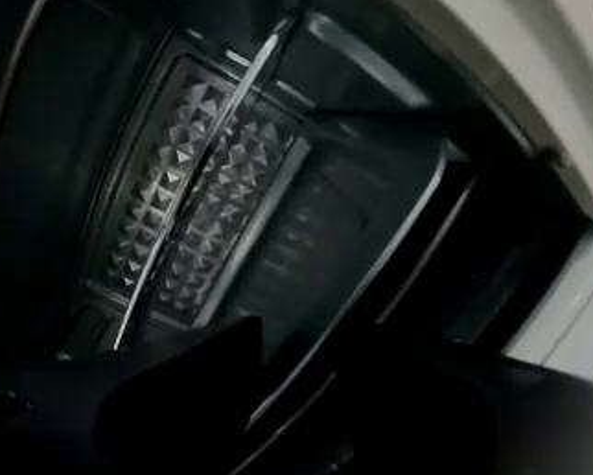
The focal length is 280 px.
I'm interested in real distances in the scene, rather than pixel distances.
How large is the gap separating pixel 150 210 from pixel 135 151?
0.07m

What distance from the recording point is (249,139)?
0.863 ft

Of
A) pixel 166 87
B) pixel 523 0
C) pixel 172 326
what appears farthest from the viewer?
pixel 172 326

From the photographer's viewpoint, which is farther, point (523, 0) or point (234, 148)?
point (234, 148)

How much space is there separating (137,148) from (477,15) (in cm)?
29.8

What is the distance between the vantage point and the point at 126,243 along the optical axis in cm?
29.3

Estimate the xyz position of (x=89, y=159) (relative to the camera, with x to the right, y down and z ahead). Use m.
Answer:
(-0.194, -0.066, 0.218)

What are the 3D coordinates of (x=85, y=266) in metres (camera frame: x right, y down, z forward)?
(-0.255, 0.043, 0.297)

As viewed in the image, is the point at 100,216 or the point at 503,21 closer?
the point at 503,21

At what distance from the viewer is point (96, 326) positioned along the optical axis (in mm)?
288

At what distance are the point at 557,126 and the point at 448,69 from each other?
25mm

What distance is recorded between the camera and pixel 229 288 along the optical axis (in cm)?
32.7

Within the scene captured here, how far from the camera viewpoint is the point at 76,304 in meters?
0.30

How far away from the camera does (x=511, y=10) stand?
26 mm

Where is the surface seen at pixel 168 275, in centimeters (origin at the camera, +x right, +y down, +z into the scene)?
(-15.1, 4.8, 31.8)

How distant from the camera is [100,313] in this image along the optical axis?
0.30 meters

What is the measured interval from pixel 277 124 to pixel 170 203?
14.0 centimetres

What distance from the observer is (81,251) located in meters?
0.28

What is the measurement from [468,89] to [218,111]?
24.8 cm

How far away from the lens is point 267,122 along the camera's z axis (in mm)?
257

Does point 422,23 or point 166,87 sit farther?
point 166,87

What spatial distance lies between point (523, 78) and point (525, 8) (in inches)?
0.49

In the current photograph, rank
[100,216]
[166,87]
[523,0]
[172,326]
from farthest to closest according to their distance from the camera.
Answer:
[172,326] → [100,216] → [166,87] → [523,0]
